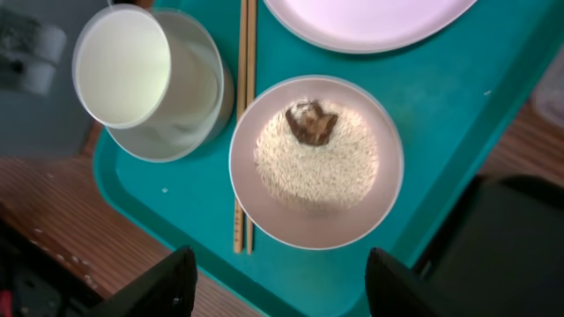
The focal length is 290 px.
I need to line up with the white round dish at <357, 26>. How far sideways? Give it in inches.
2.4 in to the right.

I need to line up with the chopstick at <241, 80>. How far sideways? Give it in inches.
1.3 in to the left.

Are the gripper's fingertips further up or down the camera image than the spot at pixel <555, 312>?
Up.

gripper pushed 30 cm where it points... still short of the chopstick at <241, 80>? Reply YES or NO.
NO.

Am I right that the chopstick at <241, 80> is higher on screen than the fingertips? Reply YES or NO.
YES.

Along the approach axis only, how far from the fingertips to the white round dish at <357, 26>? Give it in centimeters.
17.5 cm.

